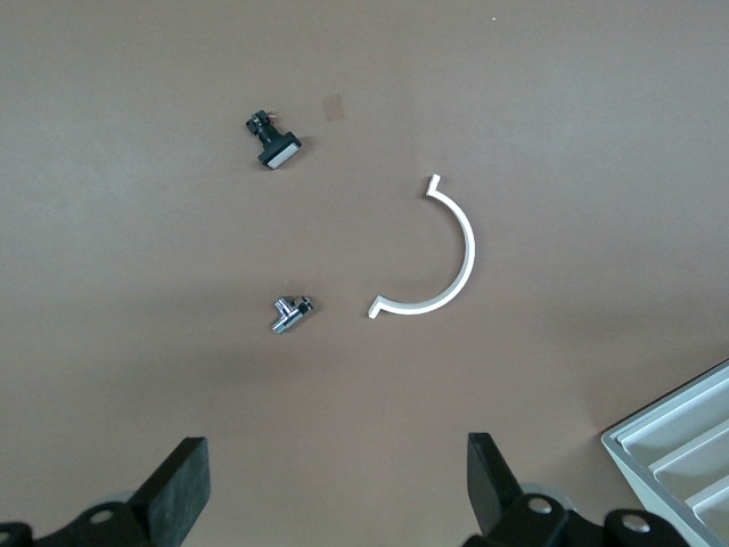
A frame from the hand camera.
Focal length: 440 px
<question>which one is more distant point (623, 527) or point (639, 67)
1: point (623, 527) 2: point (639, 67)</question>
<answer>2</answer>
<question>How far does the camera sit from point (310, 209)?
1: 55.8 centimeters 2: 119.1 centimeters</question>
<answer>1</answer>
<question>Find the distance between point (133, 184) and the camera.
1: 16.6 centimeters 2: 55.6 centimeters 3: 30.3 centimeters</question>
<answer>2</answer>
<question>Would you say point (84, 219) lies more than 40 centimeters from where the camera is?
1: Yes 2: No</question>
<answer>1</answer>
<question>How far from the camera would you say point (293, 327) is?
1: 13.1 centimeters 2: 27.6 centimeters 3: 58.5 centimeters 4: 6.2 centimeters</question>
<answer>3</answer>
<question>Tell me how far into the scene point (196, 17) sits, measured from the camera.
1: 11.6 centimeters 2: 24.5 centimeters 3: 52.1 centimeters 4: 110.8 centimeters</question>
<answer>3</answer>
